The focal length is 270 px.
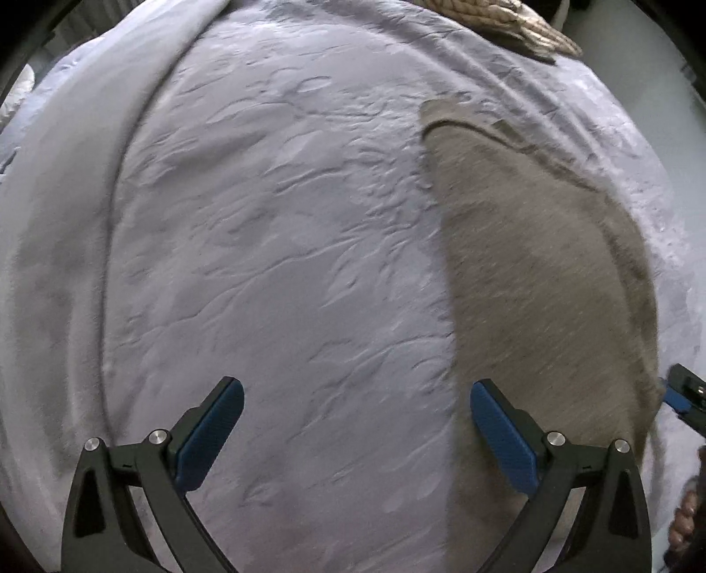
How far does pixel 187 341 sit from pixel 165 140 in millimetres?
159

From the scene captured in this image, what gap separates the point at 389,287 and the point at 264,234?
7.6 centimetres

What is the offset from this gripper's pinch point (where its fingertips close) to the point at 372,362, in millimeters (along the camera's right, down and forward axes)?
(10, -3, 2)

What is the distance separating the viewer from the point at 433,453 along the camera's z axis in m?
0.12

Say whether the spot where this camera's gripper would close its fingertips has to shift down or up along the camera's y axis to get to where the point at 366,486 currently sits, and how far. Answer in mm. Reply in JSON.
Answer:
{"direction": "down", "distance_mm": 59}

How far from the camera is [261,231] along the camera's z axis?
5.72 inches

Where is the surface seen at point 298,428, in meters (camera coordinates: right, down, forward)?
(-0.027, 0.065, 0.124)

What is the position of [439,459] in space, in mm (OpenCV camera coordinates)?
(44, 81, 116)

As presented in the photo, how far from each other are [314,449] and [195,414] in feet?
0.22

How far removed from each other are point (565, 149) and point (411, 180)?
0.597ft

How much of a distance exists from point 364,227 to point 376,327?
5.5 centimetres

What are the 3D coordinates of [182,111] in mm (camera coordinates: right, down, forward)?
(-145, -159, 157)

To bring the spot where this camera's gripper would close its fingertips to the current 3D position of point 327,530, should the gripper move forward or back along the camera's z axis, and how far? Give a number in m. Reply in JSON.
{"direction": "back", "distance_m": 0.025}

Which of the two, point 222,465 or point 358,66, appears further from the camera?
point 358,66

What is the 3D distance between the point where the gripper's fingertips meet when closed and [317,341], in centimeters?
2.3

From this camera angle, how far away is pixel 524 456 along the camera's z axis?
0.06 metres

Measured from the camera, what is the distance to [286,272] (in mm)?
142

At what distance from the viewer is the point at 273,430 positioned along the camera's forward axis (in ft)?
0.41

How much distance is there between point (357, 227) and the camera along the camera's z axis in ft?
0.48

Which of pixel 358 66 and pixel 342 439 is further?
pixel 358 66

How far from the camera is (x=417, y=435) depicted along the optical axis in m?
0.12

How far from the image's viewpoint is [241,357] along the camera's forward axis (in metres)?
0.13

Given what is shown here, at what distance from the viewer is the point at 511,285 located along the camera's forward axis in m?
0.13

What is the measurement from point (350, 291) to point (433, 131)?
0.417 feet
